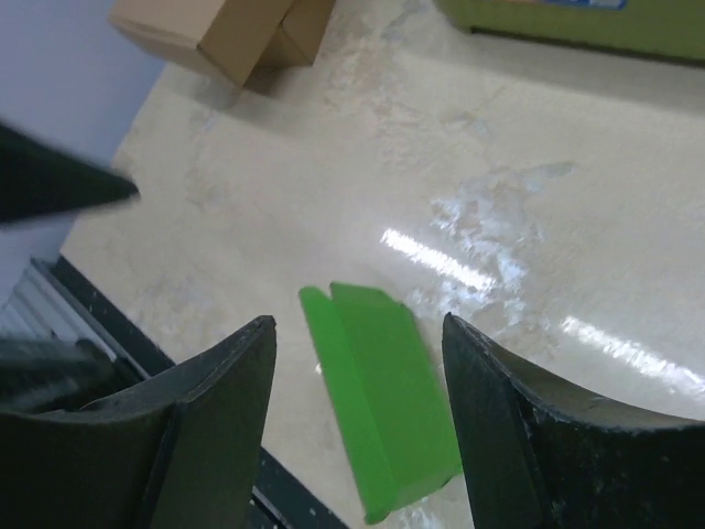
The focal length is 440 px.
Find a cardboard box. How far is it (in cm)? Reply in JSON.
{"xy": [214, 38], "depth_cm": 39.0}
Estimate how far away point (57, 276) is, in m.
0.61
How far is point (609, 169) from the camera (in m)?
0.33
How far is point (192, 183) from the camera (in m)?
0.53
